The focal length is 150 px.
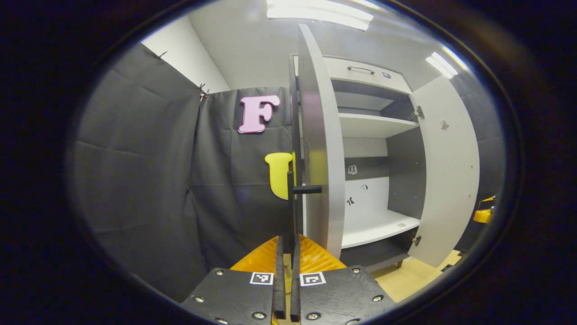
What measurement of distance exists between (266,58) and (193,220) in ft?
7.314

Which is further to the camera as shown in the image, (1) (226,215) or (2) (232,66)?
(2) (232,66)

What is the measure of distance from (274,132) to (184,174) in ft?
2.091

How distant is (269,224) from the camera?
0.829 meters

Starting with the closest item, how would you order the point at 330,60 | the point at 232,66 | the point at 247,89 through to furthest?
the point at 330,60 < the point at 247,89 < the point at 232,66

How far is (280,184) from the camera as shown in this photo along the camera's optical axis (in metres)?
0.839

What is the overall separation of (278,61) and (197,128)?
163.2 cm

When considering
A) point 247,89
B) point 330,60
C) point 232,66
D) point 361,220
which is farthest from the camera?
point 232,66

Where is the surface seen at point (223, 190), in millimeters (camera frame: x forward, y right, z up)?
(803, -394, -177)

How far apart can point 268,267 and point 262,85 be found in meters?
2.706

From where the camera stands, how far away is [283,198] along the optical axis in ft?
2.768

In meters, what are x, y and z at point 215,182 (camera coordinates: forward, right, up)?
(0.799, -0.443, -0.122)

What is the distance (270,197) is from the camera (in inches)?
32.99

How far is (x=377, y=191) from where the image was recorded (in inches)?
24.54

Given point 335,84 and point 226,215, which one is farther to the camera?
point 226,215

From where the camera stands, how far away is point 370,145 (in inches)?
24.96

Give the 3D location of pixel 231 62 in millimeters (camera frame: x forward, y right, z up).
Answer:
(1469, -827, 1697)

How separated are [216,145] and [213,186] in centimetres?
29.5

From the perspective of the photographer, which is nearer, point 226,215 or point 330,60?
point 330,60

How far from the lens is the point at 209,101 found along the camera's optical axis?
84.9 centimetres

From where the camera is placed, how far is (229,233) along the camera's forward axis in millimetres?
789

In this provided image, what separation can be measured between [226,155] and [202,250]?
31.27 inches

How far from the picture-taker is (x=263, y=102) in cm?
88.4
